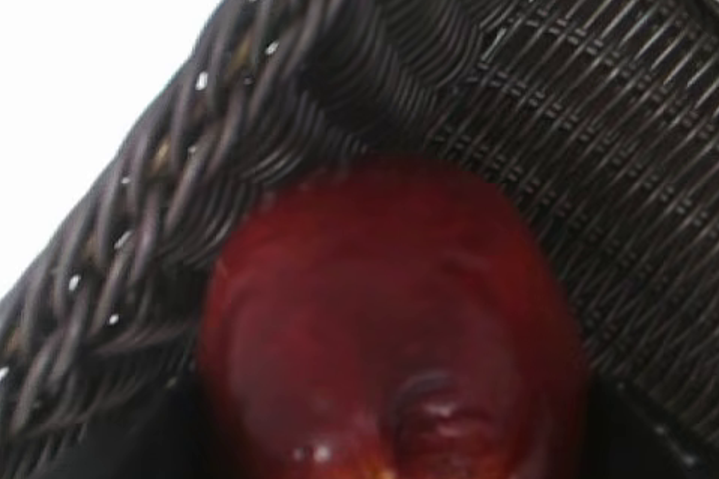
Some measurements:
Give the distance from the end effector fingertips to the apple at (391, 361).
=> 2.9 cm
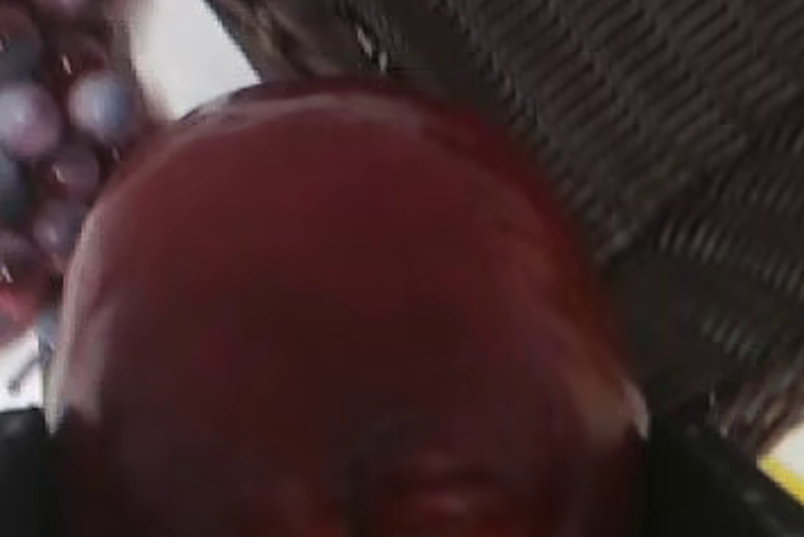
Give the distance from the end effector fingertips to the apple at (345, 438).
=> 2.9 cm
